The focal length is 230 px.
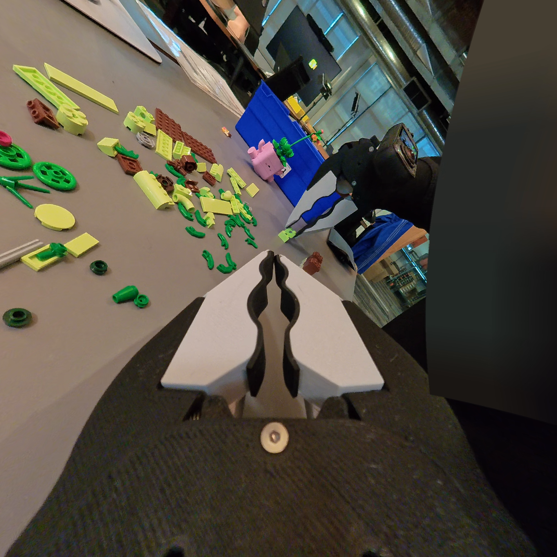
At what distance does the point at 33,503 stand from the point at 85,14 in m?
0.454

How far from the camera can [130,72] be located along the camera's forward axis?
0.945ft

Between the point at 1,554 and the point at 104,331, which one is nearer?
the point at 1,554

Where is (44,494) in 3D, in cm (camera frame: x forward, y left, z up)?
(7.8, 7.8, -7.2)

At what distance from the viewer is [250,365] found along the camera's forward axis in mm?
70

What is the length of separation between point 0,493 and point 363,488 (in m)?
0.109

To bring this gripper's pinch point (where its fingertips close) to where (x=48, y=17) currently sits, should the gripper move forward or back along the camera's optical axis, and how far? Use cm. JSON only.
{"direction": "forward", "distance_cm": 6.8}

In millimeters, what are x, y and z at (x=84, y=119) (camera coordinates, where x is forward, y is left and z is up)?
(169, 141, 115)

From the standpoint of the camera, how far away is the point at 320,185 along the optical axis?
322 millimetres

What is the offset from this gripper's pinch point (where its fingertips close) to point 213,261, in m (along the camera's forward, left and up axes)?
(0.055, 0.058, 0.001)

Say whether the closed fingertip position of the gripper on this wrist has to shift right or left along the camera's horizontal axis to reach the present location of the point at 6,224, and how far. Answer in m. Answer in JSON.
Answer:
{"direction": "left", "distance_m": 0.128}

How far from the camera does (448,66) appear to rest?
152.21 inches

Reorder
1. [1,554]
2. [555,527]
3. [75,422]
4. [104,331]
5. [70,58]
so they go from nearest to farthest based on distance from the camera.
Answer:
1. [1,554]
2. [75,422]
3. [104,331]
4. [555,527]
5. [70,58]

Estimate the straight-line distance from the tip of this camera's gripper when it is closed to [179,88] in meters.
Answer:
0.419

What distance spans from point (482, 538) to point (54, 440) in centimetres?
12.6

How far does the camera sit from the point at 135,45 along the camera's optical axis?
1.096 feet

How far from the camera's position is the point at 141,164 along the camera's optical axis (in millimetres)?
209

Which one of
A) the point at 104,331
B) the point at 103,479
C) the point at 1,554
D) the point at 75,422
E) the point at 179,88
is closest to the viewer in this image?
the point at 103,479

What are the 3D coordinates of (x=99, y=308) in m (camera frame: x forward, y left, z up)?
(0.121, 0.092, -0.016)

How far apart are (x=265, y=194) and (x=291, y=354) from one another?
40.0 cm

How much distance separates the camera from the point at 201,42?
2055 mm

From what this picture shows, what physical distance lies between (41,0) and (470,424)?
550 mm

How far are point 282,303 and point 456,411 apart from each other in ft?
0.693

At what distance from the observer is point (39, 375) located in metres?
0.092

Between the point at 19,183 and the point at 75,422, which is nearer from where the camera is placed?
the point at 75,422

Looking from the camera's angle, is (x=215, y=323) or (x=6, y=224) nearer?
(x=215, y=323)

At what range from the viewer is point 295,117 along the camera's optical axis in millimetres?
3500
